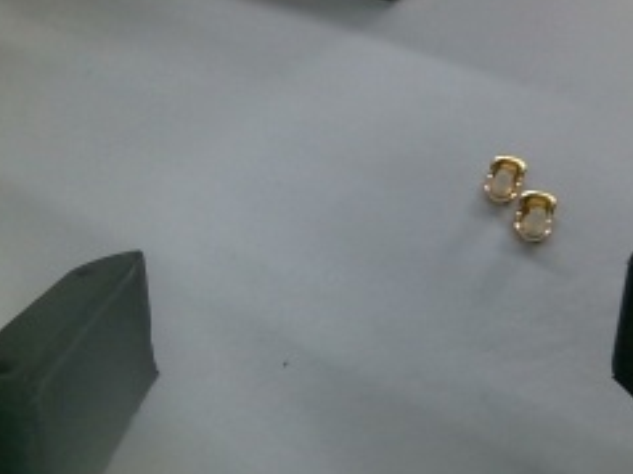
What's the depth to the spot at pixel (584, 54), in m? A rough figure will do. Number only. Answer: 0.19
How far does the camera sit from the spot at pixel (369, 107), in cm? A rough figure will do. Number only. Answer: 18
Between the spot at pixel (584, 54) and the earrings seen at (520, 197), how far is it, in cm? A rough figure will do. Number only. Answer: 7
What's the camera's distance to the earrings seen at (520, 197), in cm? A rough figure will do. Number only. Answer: 15
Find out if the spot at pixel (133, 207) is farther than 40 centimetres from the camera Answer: No
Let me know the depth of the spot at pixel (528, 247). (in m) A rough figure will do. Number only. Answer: 0.15
